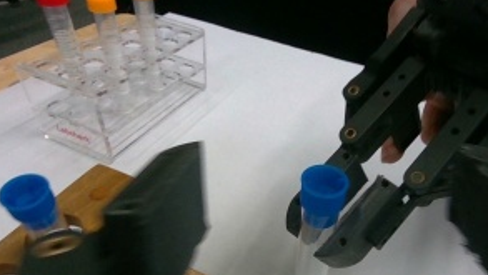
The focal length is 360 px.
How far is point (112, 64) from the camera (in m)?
0.317
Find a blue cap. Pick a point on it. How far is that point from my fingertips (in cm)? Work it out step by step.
Where the fingertips would meet: at (325, 177), depth ~ 11.4 cm
Blue cap: at (25, 197), depth ~ 13.4 cm
Ahead = object depth - fingertip depth = 13.4 - 11.4 = 2.0 cm
Right of the fingertips ~ -11.0 cm
Down from the fingertips ~ 0.9 cm
Distance = sqrt(ahead**2 + right**2 + down**2) = sqrt(2.0**2 + (-11.0)**2 + 0.9**2) = 11.2 cm
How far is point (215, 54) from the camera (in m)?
0.502
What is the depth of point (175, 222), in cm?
7.7
